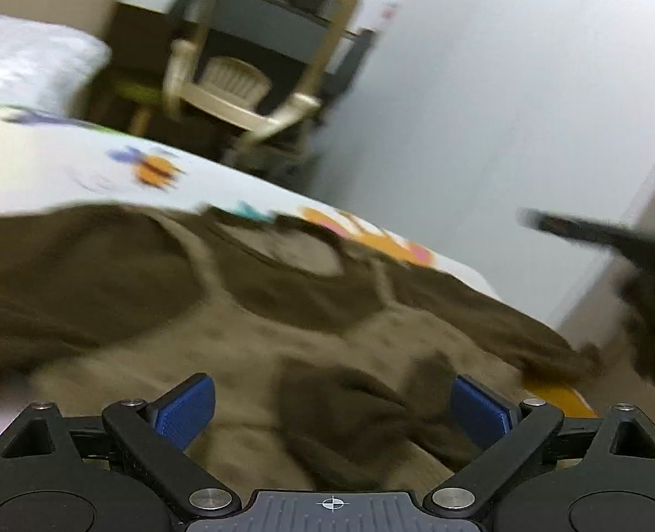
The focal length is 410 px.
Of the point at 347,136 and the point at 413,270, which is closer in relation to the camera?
the point at 413,270

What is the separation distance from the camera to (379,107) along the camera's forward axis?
135.2 centimetres

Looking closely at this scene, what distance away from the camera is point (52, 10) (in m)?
0.819

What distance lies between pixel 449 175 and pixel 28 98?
0.976 meters

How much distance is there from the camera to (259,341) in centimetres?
22.3

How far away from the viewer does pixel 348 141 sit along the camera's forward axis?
1.474m

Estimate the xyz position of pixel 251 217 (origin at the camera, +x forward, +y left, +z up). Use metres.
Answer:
(0.362, 0.067, 0.044)

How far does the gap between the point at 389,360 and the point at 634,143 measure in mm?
777

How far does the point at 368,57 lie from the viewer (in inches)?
56.66

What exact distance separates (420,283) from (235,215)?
18.0cm

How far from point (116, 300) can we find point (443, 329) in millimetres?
226

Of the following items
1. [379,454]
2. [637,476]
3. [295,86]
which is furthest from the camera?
[295,86]

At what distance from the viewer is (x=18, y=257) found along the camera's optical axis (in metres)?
0.188

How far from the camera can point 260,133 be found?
1.077 metres

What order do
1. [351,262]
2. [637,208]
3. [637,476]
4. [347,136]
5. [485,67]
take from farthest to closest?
[347,136], [485,67], [637,208], [351,262], [637,476]

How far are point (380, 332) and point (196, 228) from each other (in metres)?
0.149

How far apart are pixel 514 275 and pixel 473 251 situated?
13.4 centimetres

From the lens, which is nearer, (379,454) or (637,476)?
(637,476)

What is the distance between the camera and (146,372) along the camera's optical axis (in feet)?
0.564

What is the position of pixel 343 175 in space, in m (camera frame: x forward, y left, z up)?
(1.470, -0.058, 0.328)

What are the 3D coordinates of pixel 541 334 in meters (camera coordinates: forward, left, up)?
(0.413, -0.240, -0.075)

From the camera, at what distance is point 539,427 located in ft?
0.266

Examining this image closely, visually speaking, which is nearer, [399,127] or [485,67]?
[485,67]
